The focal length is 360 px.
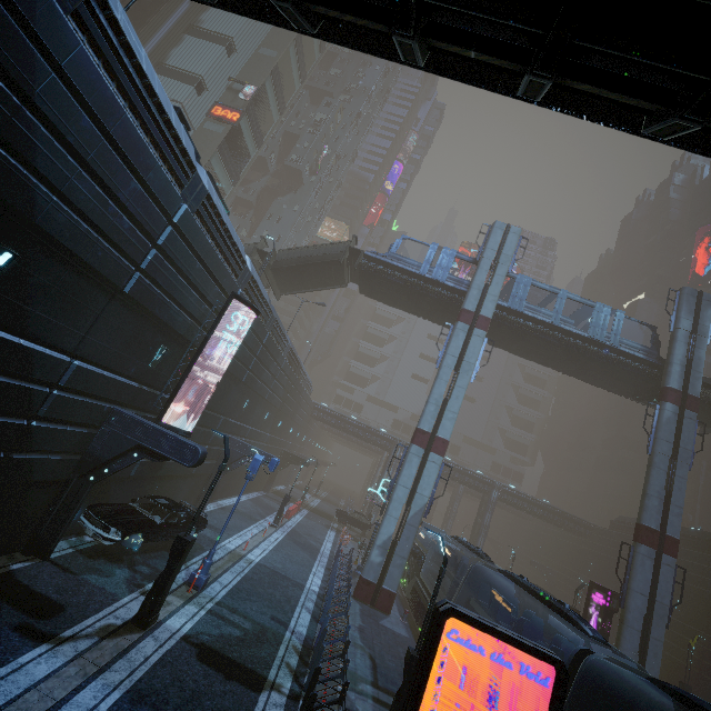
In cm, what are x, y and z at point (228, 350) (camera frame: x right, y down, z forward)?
(-649, -25, 1812)

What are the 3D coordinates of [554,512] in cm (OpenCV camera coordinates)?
(2545, 2006, 4538)

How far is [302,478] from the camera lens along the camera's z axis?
6831 centimetres

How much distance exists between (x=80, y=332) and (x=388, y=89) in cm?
8158

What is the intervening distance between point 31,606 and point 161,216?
1122cm

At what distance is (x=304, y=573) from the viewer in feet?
66.3

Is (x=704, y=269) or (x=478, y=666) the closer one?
(x=478, y=666)

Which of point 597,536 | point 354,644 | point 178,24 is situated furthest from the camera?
point 597,536

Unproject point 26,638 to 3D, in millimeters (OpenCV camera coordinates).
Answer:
(-7565, 6493, 8164)

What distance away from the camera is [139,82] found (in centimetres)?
930

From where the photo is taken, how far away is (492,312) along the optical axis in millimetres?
24922

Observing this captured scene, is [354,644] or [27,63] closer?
[27,63]

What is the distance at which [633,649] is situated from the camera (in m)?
19.0

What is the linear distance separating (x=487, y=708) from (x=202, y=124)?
47.4 m

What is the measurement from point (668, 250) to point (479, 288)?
255 feet

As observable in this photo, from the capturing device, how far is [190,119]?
35.4m

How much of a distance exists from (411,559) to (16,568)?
73.8 ft

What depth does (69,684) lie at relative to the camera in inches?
295

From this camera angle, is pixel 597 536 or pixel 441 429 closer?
pixel 441 429

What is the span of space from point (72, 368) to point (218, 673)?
9.44 m

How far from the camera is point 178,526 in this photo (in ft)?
47.8

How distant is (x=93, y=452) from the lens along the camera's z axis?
11.8 meters

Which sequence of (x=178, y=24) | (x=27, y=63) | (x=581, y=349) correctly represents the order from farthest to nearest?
(x=178, y=24) → (x=581, y=349) → (x=27, y=63)
